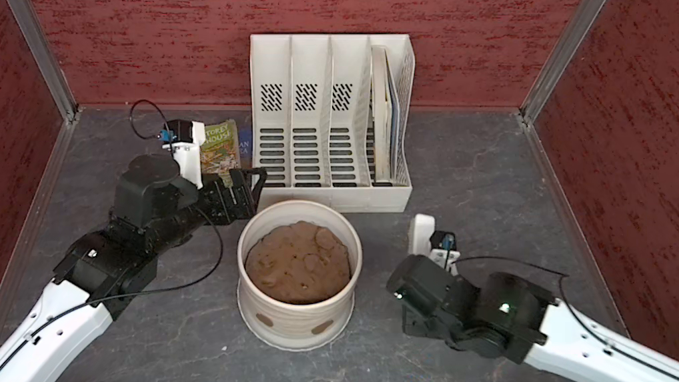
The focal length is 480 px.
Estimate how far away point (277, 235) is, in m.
0.89
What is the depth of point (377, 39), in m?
1.00
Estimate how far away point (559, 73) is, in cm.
115.0
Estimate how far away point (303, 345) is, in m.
0.84
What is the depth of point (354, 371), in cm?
83.9
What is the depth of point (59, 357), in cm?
45.7
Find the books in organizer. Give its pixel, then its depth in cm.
(385, 108), 91.8 cm
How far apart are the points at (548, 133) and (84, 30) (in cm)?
114.7
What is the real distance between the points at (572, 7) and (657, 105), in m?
0.30
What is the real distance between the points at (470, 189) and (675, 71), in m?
0.42
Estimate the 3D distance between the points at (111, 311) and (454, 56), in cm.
95.6
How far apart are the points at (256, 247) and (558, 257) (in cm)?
62.1
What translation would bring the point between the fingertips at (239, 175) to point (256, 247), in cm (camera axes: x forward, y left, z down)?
15.6, -1.8, 13.8
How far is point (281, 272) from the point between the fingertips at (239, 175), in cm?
21.1
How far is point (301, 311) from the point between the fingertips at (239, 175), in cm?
22.8
